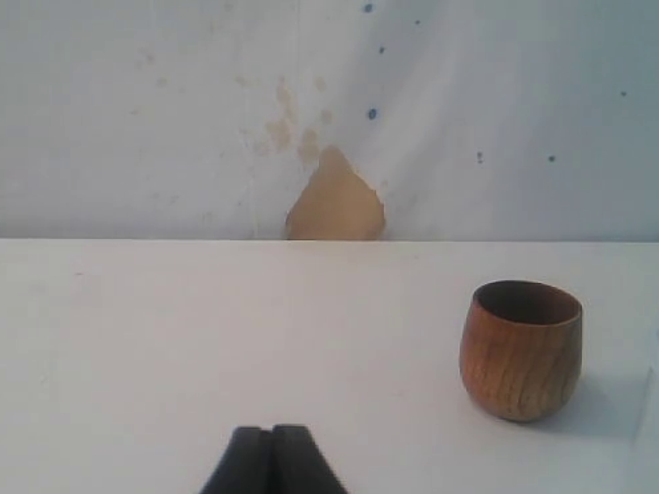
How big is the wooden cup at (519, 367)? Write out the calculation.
True size ≈ 9.7 cm
Edges: (517, 421), (524, 280)
Apparent size = √((524 − 517)² + (421 − 280)²) = 141 px
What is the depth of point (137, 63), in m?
0.702
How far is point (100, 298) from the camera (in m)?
0.618
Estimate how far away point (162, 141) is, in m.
0.740
